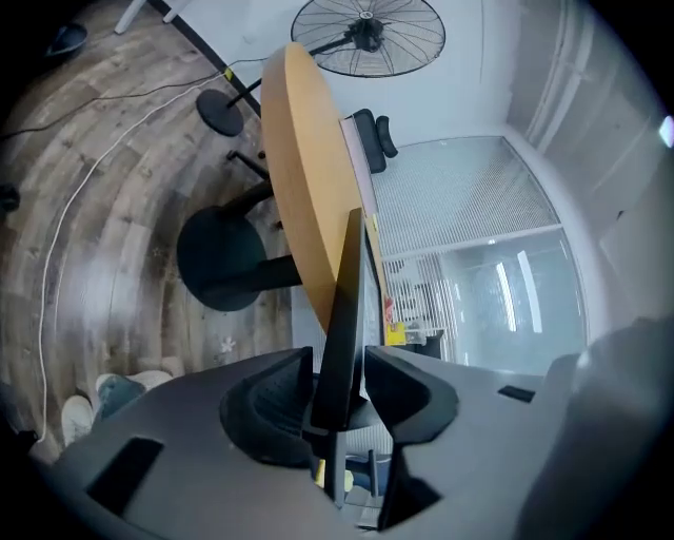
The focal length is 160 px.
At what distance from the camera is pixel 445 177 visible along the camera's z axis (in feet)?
3.422

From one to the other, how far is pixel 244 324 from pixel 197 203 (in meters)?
0.690

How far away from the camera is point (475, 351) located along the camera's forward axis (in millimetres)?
753

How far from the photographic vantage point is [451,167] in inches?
41.10

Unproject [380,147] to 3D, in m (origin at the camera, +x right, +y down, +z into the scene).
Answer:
(0.352, -1.013, 1.093)

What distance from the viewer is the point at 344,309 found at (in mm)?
99

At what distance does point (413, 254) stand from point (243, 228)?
3.601ft

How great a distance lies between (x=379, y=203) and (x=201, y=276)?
4.084 ft

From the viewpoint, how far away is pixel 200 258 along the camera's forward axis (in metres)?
0.583

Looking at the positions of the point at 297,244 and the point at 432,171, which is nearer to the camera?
the point at 297,244

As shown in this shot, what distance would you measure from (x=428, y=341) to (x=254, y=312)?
92.4cm

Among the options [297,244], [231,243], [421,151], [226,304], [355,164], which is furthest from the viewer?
[421,151]

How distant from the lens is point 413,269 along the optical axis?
1014 mm

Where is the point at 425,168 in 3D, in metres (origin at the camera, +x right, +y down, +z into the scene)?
(0.752, -0.871, 1.119)

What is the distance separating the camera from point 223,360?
0.586m

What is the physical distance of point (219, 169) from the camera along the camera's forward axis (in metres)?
0.753

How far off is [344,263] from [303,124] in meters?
0.112

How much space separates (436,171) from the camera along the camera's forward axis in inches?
42.59

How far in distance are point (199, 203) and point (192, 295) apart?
0.487 meters

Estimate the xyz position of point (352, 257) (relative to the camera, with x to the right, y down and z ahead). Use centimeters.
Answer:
(1.2, -1.0, 13.0)

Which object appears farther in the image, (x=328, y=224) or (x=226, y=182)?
(x=226, y=182)

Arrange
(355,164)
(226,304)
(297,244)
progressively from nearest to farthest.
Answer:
(297,244), (355,164), (226,304)

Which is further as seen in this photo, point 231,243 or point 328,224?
point 231,243
